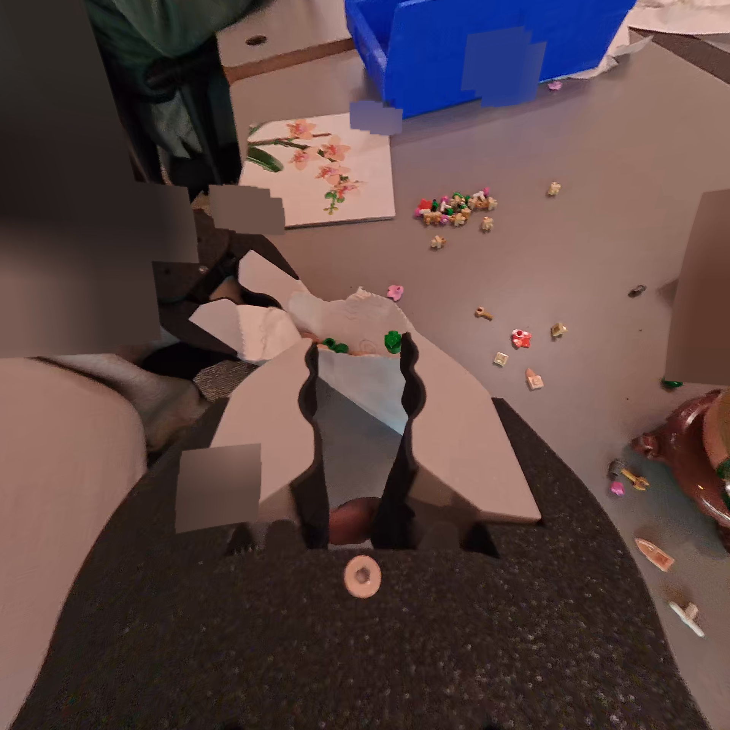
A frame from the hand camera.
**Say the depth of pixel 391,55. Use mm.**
That's 318 millimeters.

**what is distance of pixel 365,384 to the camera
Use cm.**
Approximately 16.6 centimeters.

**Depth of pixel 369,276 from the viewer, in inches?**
The depth is 11.1 inches.

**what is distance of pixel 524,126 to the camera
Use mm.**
About 355 millimeters.

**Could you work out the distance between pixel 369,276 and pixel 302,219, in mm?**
They're about 105 millimeters apart.

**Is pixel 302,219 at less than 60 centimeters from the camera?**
yes

